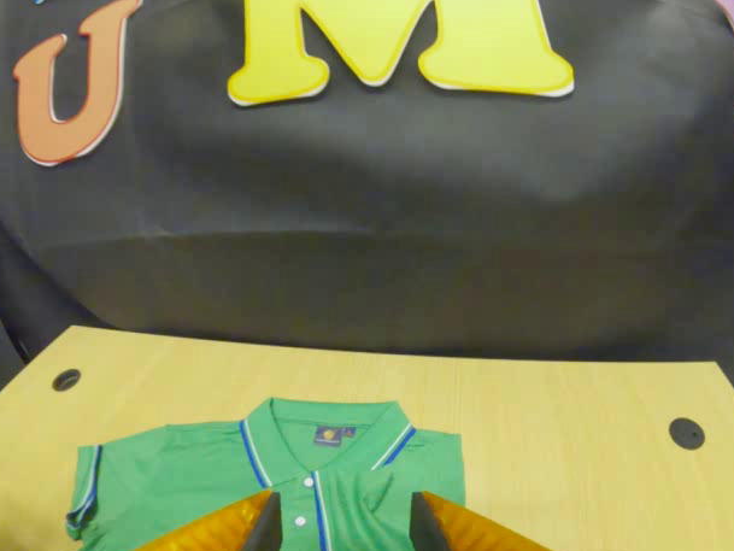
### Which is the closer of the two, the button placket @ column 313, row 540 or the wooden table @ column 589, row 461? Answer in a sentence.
Of the button placket @ column 313, row 540 and the wooden table @ column 589, row 461, the shallower in depth is the button placket.

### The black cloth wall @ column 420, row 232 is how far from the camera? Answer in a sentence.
The distance between the camera and the black cloth wall @ column 420, row 232 comes out to 16.0 inches.

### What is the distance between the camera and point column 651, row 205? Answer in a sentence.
The distance between the camera and point column 651, row 205 comes out to 13.3 inches.

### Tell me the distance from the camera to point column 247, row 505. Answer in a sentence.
The distance between the camera and point column 247, row 505 comes out to 4.5 inches.

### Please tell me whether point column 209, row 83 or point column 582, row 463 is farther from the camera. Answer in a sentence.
Comparing point column 582, row 463 and point column 209, row 83, the more distant object is point column 209, row 83.

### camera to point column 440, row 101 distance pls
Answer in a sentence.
The estimated depth of point column 440, row 101 from the camera is 13.3 inches.

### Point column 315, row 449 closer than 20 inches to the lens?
yes

